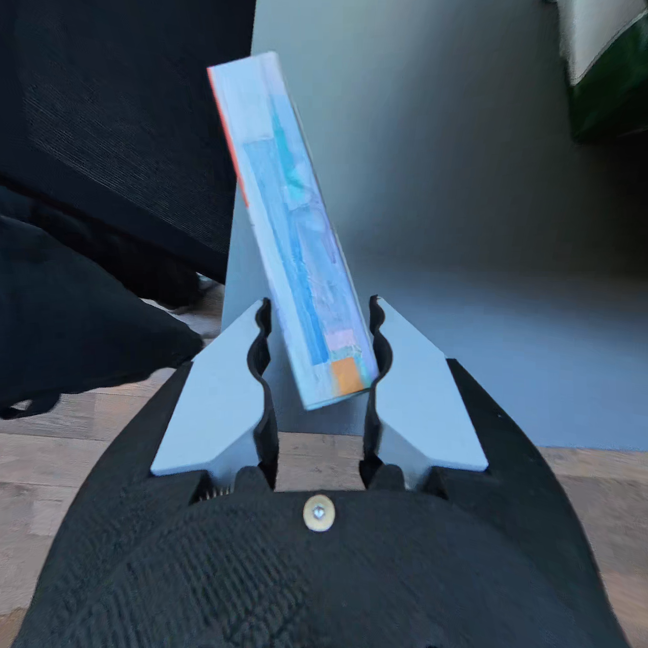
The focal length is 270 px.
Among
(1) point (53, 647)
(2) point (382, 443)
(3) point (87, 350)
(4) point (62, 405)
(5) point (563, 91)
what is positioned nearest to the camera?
(1) point (53, 647)

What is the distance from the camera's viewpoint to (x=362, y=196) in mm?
208

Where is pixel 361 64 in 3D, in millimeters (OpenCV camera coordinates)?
(30, -211, 221)

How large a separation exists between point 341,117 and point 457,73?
10.5cm

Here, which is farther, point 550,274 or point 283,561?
point 550,274

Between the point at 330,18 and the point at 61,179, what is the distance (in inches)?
9.52

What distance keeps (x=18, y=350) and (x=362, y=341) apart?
363 mm

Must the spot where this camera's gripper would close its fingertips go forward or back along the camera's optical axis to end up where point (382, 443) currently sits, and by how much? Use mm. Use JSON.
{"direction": "back", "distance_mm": 82}

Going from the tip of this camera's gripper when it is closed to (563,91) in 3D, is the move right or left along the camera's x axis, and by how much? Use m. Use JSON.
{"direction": "right", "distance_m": 0.199}

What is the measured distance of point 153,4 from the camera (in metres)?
0.220

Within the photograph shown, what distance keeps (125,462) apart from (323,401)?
0.191 feet

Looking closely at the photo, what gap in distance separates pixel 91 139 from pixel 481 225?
28.2 centimetres

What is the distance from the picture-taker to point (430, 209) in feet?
0.684

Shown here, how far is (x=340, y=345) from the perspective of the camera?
10.1 cm

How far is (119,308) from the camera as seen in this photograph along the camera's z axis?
41.2cm

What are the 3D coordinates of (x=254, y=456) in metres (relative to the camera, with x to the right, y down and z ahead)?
(-0.018, 0.035, 0.071)

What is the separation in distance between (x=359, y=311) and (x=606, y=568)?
164.4 cm

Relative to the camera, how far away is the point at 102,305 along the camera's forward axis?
37.8 cm

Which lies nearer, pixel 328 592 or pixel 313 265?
pixel 328 592

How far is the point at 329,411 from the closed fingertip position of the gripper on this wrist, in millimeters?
82

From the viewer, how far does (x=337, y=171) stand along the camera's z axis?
0.689 ft

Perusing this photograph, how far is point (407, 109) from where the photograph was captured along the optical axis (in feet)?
0.714

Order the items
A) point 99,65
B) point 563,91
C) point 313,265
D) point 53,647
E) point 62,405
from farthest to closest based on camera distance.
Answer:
point 62,405 → point 563,91 → point 99,65 → point 313,265 → point 53,647

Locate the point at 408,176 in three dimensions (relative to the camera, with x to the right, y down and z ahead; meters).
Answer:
(0.066, -0.114, 0.211)

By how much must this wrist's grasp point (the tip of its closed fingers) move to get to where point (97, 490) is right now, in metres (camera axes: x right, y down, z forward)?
(-0.046, 0.048, -0.096)

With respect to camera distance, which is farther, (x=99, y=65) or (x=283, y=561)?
(x=99, y=65)

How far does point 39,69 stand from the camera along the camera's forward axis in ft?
0.512
